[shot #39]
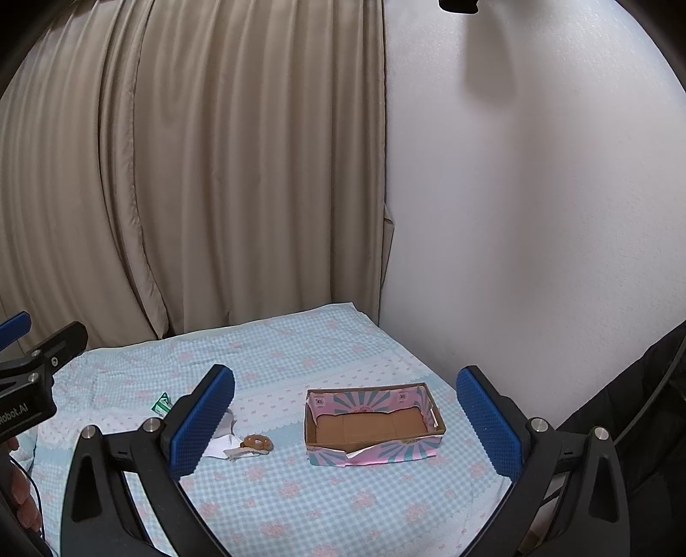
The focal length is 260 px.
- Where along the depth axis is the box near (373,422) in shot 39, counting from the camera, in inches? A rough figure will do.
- Around 27 inches
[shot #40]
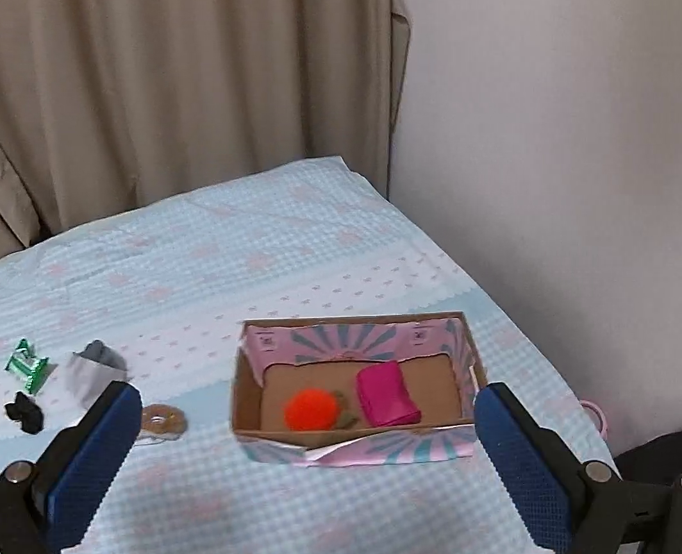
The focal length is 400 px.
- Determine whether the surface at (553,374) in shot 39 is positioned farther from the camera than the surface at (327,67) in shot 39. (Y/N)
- N
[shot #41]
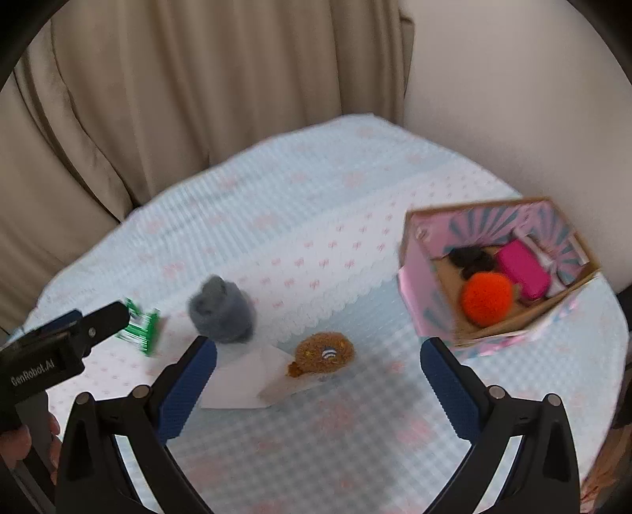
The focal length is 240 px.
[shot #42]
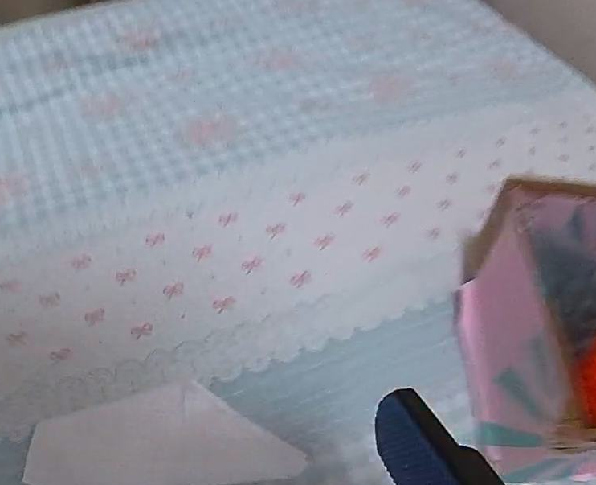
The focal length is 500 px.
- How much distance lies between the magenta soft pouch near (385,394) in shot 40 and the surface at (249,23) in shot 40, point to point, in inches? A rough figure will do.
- Around 35 inches
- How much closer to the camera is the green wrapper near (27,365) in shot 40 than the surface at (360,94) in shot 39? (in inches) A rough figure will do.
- 13 inches
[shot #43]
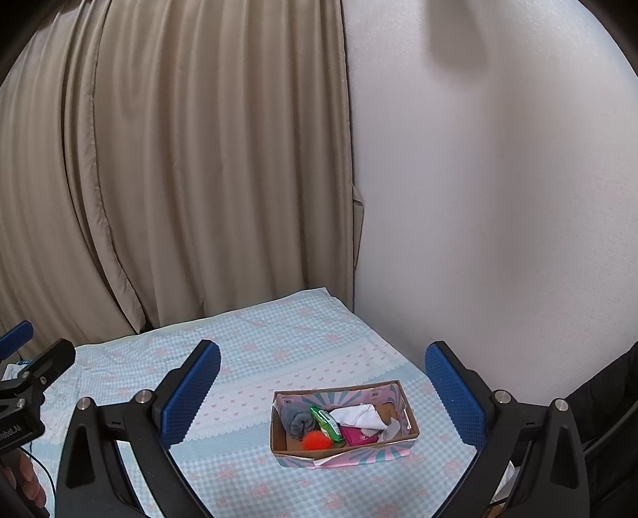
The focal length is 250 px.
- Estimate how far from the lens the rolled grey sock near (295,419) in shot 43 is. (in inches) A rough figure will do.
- Around 20 inches
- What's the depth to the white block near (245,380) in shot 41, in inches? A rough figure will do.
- Around 12 inches
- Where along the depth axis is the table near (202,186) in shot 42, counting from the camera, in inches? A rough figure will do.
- Around 17 inches
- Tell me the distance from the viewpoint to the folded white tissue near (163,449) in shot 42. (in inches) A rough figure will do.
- Around 12 inches
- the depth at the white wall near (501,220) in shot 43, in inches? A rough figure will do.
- Around 20 inches
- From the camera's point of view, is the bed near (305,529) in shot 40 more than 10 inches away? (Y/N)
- Y
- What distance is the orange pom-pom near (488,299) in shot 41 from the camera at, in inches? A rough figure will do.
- Around 10 inches
